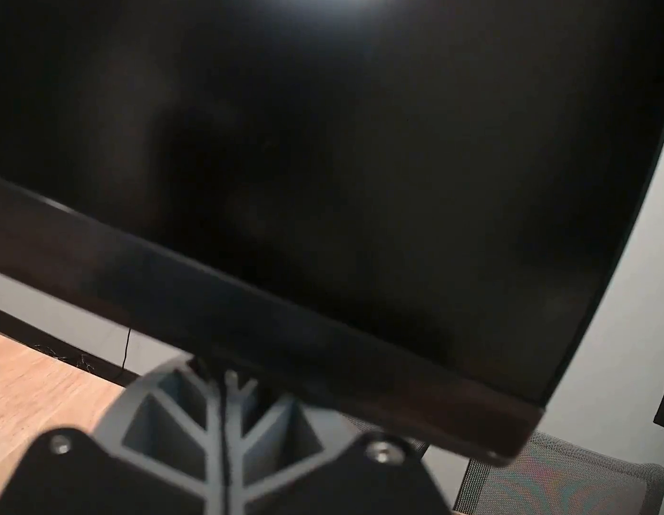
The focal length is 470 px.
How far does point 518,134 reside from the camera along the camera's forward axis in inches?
3.16

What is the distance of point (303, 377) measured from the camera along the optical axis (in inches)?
3.27

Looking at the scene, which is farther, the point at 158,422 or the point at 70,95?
the point at 158,422

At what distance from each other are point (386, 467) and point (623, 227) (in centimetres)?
6.1

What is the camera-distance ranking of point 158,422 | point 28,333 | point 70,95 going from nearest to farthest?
point 70,95
point 158,422
point 28,333

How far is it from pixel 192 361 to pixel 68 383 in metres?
0.46

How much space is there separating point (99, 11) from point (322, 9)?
0.112 feet

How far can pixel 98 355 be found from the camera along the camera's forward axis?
209.2cm

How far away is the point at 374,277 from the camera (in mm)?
81

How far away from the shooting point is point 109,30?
0.203ft

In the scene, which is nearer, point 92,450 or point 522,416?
point 92,450

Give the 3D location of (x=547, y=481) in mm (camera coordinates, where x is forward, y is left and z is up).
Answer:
(760, -351, -355)

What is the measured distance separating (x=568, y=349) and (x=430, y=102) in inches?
2.09

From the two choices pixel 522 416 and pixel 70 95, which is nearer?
pixel 70 95

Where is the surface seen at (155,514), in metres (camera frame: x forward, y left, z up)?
(0.059, 0.023, -0.035)

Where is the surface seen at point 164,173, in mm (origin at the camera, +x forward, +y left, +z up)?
(69, 26, 13)

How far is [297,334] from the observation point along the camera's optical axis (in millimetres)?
81

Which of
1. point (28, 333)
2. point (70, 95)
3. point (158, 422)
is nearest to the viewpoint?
point (70, 95)

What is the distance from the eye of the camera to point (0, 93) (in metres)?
0.06

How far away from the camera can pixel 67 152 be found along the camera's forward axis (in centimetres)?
6.4

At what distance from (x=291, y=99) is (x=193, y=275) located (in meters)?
0.03

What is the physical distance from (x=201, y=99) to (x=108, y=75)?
15 mm

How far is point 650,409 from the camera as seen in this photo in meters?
1.38
